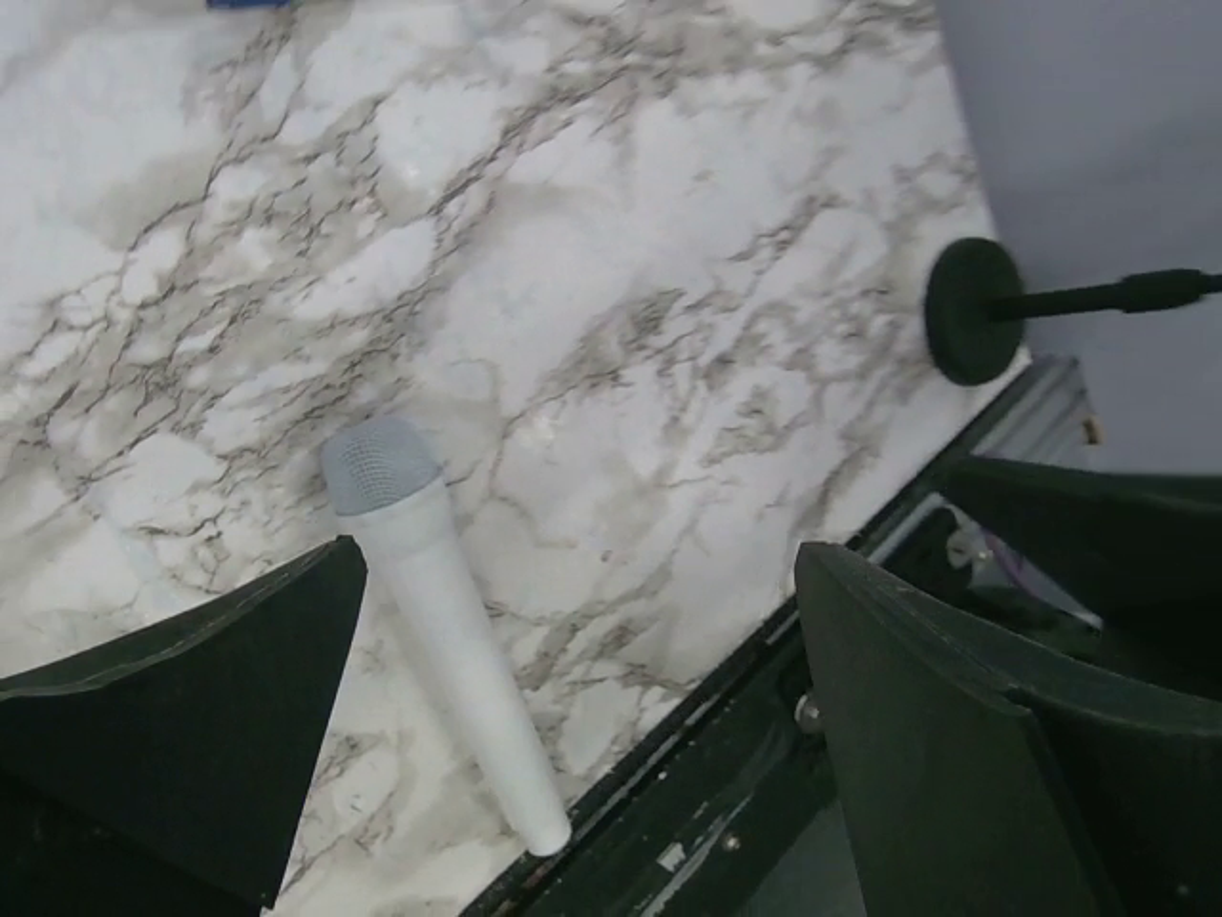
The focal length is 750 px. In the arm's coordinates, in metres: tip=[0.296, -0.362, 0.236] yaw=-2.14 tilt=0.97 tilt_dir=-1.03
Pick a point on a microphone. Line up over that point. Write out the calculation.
Microphone: at (379, 469)
Where the gripper would land: (361, 500)
Gap right in the image ≈ 0.006 m
Gap up in the image ≈ 0.012 m
Image right, in the arm's axes = (cos(yaw), sin(yaw)) = (cos(-2.14), sin(-2.14)) = (-0.539, -0.842)
Image up, in the arm's axes = (-sin(yaw), cos(yaw)) = (0.842, -0.539)
Move = gap right * image right + gap up * image up = 0.006 * (-0.539, -0.842) + 0.012 * (0.842, -0.539) = (0.007, -0.012) m
New position = tip + move = (0.296, -0.362) + (0.007, -0.012) = (0.303, -0.374) m
Length of the move = sqrt(0.007^2 + (-0.012)^2) = 0.014 m
Lined up before moving (within 0.02 m)? 0.014 < 0.02, so yes
